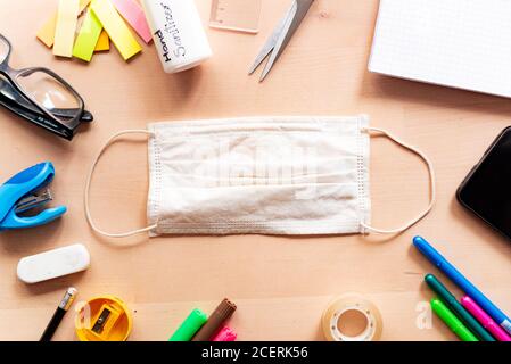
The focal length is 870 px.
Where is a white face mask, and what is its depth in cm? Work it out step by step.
Pixel: (260, 178)
Edge pixels: (89, 178), (434, 178)
Size in pixels = 434 - 89 = 345 px
True size ≈ 27.3 cm
Distance from the camera = focal length · true size / size in pixels = 870 · 27.3 / 345 = 68.8 cm
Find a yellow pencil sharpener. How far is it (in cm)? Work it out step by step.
Pixel: (104, 320)
Edge pixels: (75, 323), (131, 316)
Size in pixels = √((131 - 75)² + (323 - 316)²) = 56 px
True size ≈ 4.4 cm
Distance from the camera = focal length · true size / size in pixels = 870 · 4.4 / 56 = 68.4 cm
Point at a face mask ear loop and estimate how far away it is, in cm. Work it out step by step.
Pixel: (89, 185)
Edge pixels: (107, 236), (116, 133)
Size in pixels = √((116 - 107)² + (236 - 133)²) = 103 px
True size ≈ 8.2 cm
Distance from the camera = focal length · true size / size in pixels = 870 · 8.2 / 103 = 69.3 cm
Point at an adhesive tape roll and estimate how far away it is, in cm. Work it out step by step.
Pixel: (354, 308)
Edge pixels: (321, 319), (381, 321)
Size in pixels = √((381 - 321)² + (321 - 319)²) = 60 px
True size ≈ 4.6 cm
Distance from the camera = focal length · true size / size in pixels = 870 · 4.6 / 60 = 66.7 cm
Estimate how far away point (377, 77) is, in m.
0.69
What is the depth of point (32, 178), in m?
0.68
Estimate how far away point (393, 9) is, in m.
0.68
